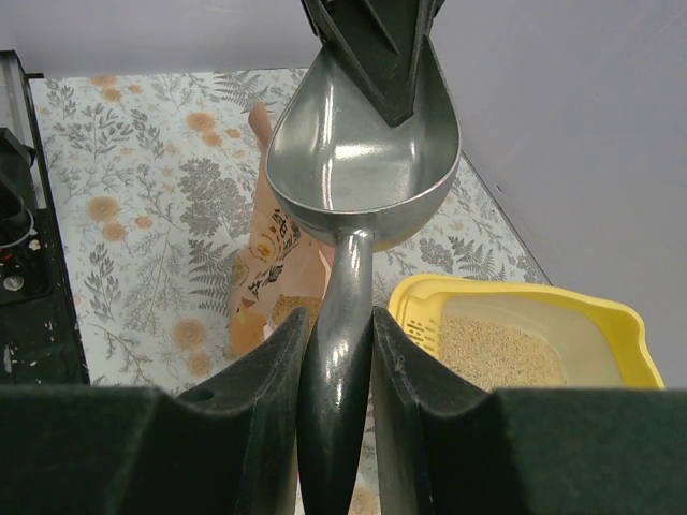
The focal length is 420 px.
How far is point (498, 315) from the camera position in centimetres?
64.6

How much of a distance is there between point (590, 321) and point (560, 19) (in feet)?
1.53

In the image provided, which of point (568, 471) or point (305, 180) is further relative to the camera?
point (305, 180)

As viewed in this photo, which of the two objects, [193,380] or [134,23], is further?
[134,23]

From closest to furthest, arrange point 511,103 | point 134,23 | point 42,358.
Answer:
point 42,358 → point 134,23 → point 511,103

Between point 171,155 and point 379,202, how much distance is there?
1.784 ft

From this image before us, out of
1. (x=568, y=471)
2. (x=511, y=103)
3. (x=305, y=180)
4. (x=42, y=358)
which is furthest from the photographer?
(x=511, y=103)

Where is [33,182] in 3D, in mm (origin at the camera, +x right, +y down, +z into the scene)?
(-415, -106, 557)

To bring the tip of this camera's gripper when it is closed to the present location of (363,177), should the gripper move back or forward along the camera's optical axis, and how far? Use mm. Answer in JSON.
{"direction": "forward", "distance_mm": 57}

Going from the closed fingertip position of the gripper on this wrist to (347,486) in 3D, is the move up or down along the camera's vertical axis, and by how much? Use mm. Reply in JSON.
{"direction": "down", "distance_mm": 39}

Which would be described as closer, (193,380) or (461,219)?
(193,380)

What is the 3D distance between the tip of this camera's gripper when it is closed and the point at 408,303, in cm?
39.0

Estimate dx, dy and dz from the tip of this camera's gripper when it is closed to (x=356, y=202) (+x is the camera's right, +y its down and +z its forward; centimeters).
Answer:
(0.8, -4.7, 5.0)

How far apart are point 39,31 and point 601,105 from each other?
2.825 feet

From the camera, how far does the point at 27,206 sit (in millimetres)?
518

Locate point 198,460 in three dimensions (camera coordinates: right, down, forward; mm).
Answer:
(-16, 22, 46)

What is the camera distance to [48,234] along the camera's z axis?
0.53 meters

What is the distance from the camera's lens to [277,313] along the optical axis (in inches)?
13.84

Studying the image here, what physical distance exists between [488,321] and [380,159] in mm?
508

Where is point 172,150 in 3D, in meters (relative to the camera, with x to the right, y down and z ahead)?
(-0.266, -0.173, 0.649)

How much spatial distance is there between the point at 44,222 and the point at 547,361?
745mm

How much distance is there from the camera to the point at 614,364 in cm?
59.3

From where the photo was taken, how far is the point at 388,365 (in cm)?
9.3

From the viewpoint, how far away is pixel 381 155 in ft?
0.69

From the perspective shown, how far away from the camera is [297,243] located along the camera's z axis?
388mm

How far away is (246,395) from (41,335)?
1.724 ft

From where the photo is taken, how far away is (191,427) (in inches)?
1.72
